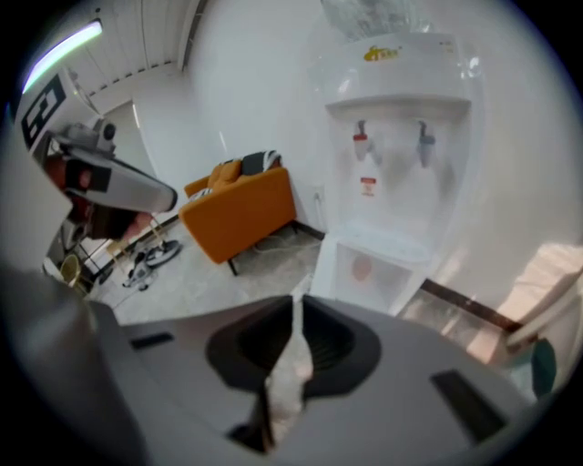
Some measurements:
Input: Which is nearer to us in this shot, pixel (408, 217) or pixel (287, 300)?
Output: Pixel (287, 300)
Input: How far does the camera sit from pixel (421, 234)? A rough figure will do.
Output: 23 centimetres
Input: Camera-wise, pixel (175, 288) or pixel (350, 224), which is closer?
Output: Pixel (350, 224)
